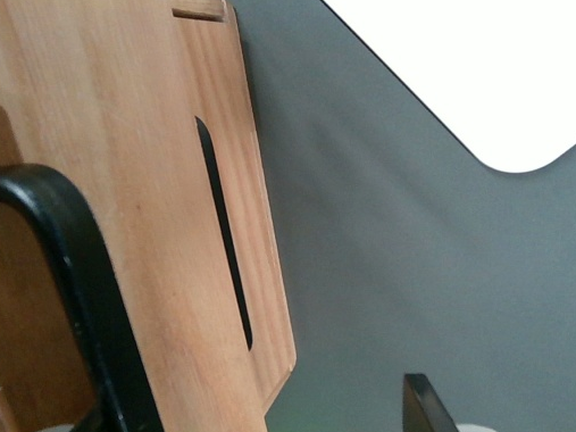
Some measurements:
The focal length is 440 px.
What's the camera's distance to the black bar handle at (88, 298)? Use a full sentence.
The black bar handle at (88, 298) lies at roughly 10.8cm from the camera.
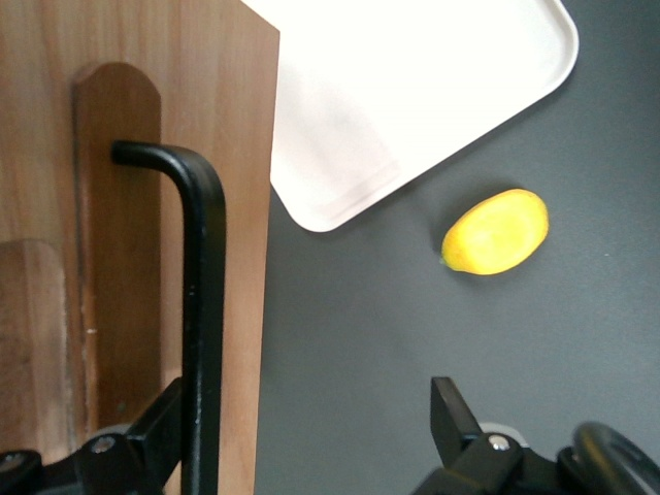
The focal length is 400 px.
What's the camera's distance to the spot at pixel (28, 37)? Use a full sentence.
The spot at pixel (28, 37) lies at roughly 10.2cm from the camera.
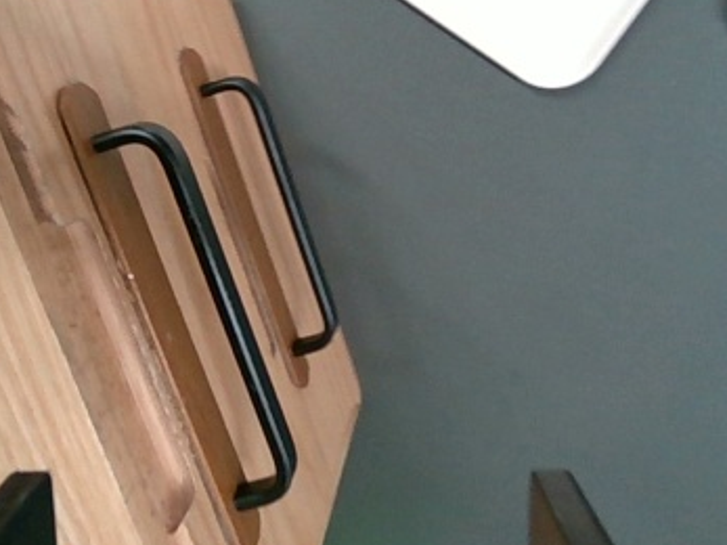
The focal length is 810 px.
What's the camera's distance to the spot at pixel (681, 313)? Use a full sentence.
The spot at pixel (681, 313) lies at roughly 57.7cm from the camera.
